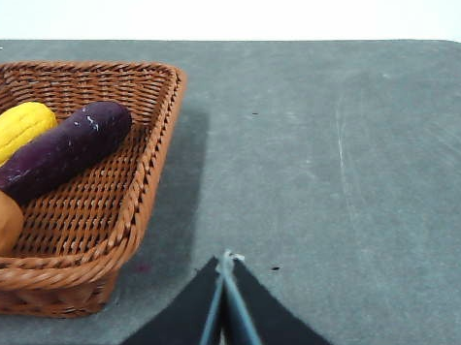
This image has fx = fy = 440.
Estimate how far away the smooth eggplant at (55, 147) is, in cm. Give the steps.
Physical size ≈ 4.0 cm
Endpoints: (45, 132), (75, 176)
Size in the image = √((75 - 45)² + (176 - 132)²) = 53 px
Depth = focal length × physical size / size in the image = 440 × 4.0 / 53 = 33.2 cm
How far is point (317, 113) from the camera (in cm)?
49.0
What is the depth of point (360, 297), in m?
0.273
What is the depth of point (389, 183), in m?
0.376
